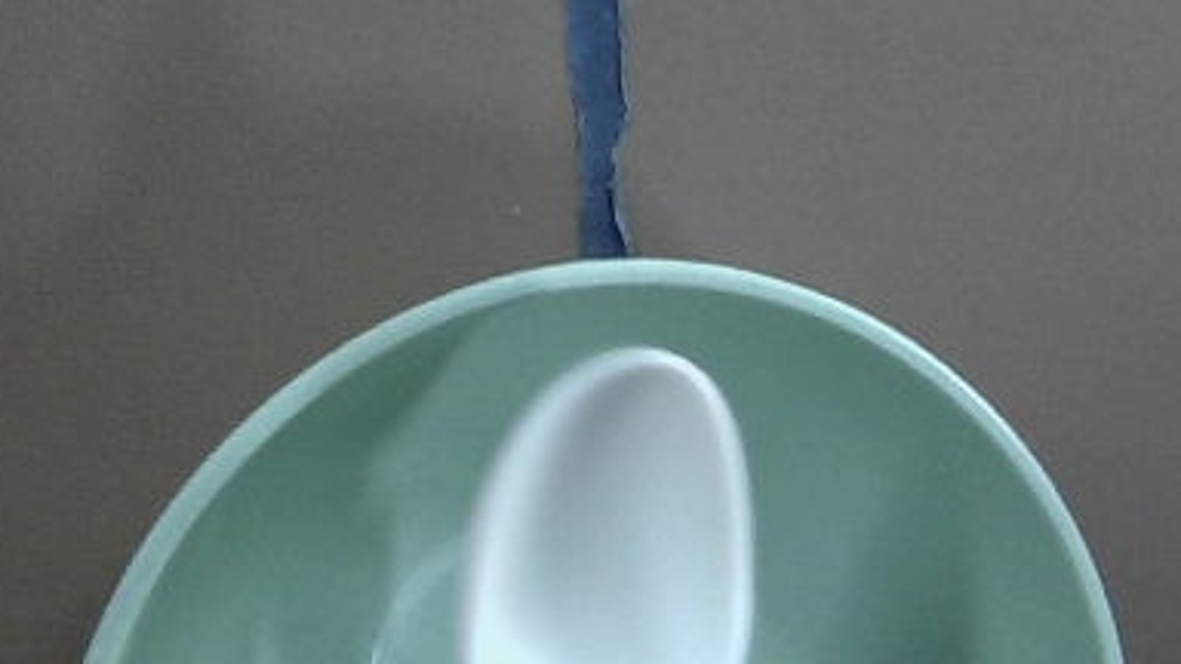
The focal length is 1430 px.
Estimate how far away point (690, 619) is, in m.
0.176
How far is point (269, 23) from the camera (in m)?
0.217
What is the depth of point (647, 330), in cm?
18.4
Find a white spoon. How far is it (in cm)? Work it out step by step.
Pixel: (610, 582)
Opposite edges: (462, 653), (745, 653)
Size in pixels = 745 - 462 = 283 px
Actual size ≈ 3.5 cm
Depth = focal length · actual size / size in pixels = 1430 · 3.5 / 283 = 17.7 cm
